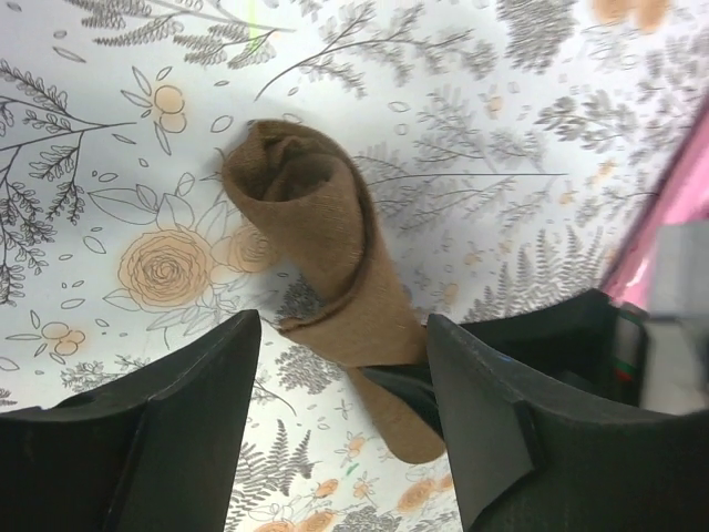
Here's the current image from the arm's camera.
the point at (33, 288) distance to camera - 17 centimeters
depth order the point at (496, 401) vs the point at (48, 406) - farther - the point at (48, 406)
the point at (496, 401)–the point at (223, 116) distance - 15 centimeters
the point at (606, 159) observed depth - 31 centimeters
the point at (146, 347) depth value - 20 centimeters
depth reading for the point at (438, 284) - 28 centimeters
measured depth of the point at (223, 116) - 18 centimeters
